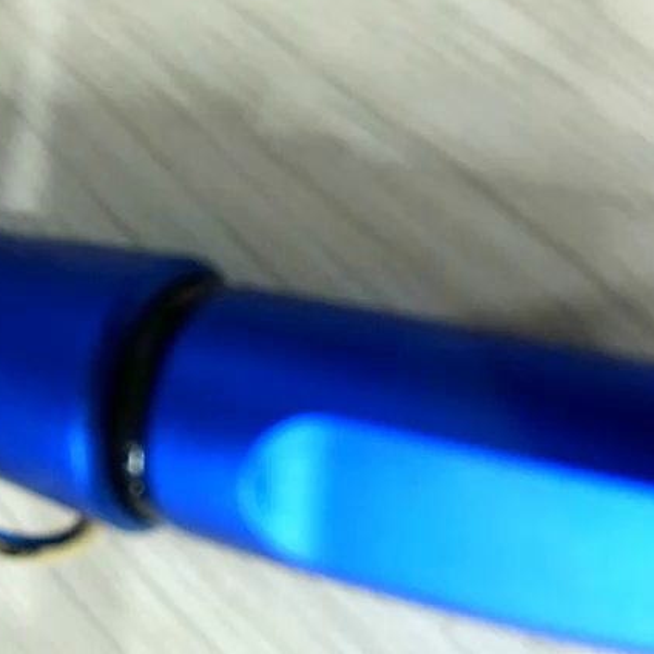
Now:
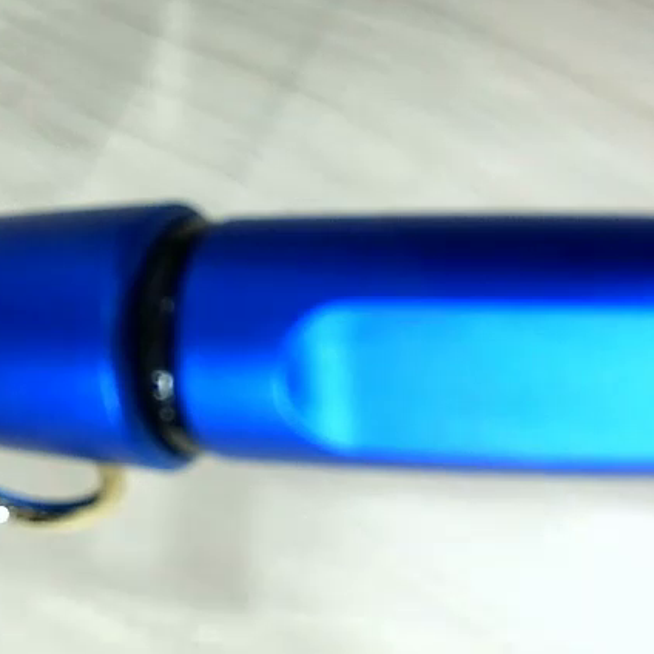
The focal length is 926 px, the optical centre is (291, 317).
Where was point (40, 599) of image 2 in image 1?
out of view
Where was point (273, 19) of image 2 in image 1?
out of view
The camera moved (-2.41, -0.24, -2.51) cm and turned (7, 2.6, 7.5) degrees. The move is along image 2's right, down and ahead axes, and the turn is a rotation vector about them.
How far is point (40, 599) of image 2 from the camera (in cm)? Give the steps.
Same point in image 1: out of view, so can't triangulate
Depth ≈ 8.2 cm
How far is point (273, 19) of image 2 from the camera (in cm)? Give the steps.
Same point in image 1: out of view, so can't triangulate
Depth ≈ 7.9 cm
